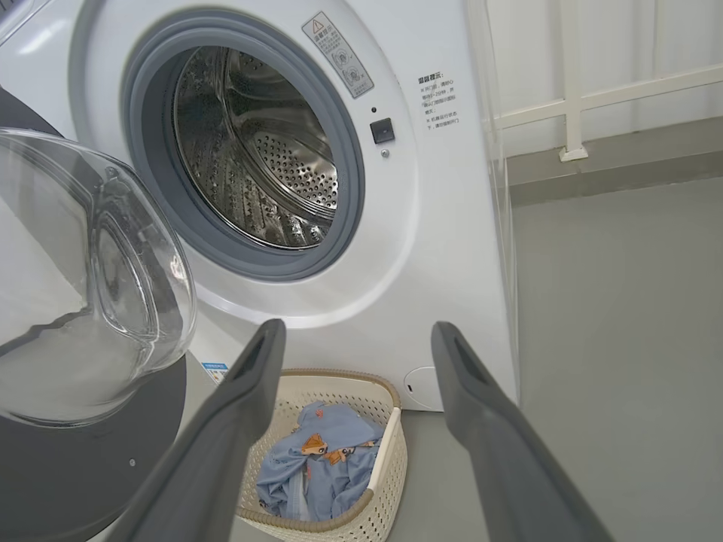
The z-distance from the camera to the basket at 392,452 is 44 centimeters.
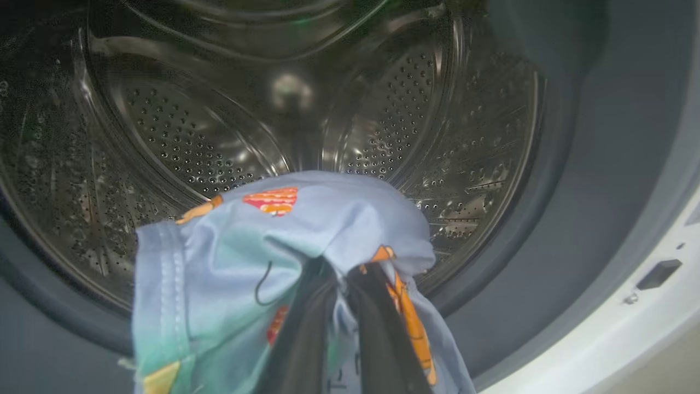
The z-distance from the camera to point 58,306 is 15 centimeters.
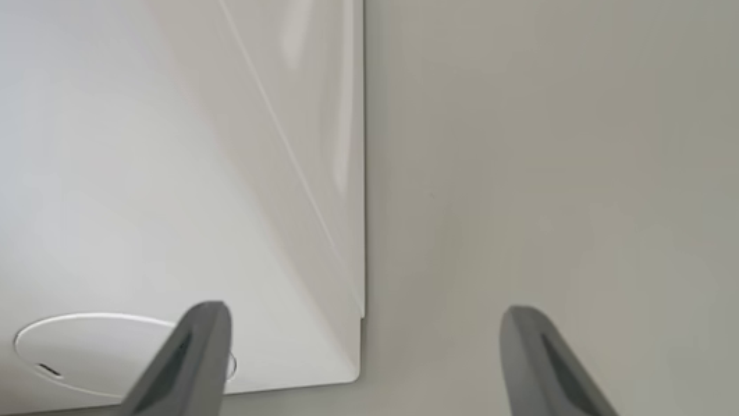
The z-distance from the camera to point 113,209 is 23 centimeters.
